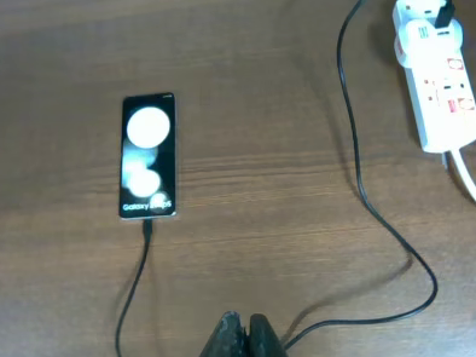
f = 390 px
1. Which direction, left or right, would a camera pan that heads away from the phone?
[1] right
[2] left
1
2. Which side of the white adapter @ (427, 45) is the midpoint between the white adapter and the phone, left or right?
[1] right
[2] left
2
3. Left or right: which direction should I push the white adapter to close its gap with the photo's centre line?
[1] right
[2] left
2
